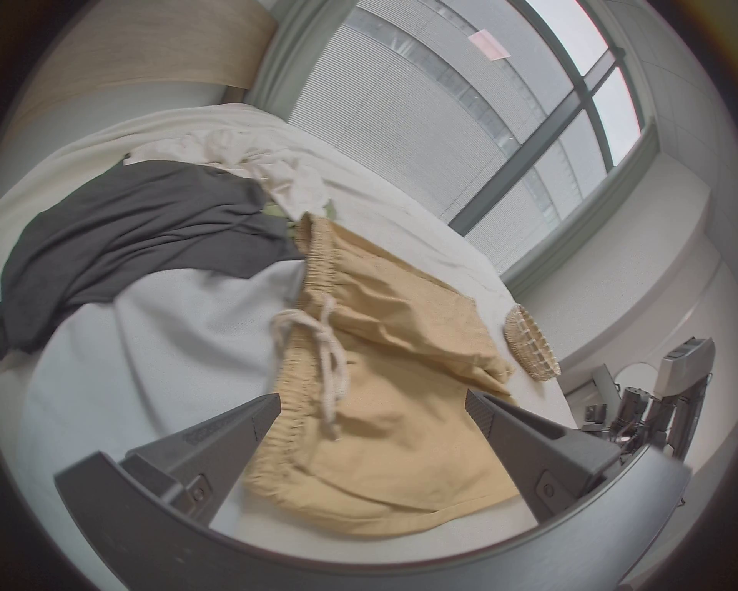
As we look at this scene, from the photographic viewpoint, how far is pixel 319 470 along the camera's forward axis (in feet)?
0.376

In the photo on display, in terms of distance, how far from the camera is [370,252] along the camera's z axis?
346 millimetres

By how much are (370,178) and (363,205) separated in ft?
1.121

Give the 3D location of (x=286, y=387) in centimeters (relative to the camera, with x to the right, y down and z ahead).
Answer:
(-6.2, 6.9, 13.6)

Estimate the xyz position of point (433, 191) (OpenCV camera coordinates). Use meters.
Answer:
(0.447, -0.723, 1.238)

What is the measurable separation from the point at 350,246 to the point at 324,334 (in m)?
0.187

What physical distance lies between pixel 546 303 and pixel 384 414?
7.032 ft

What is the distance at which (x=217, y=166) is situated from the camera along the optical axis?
0.640ft

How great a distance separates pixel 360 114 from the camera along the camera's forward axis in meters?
0.872

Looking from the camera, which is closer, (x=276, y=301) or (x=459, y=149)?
(x=276, y=301)

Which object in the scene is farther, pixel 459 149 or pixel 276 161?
pixel 459 149

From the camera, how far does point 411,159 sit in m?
1.079

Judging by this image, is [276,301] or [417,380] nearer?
[276,301]

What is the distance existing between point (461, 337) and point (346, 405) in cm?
28.9

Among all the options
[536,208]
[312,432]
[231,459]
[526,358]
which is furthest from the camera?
[536,208]

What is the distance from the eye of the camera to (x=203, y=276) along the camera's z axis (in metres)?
0.129

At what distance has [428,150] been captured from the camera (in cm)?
104.8

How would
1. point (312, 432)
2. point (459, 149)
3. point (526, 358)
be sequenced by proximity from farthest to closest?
point (459, 149), point (526, 358), point (312, 432)

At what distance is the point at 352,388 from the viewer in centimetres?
16.8

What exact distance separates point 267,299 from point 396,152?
126.3 cm

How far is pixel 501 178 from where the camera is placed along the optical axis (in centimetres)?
109.8

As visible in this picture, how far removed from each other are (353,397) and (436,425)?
0.124 metres

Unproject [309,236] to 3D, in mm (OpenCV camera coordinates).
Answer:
(-73, -74, 235)
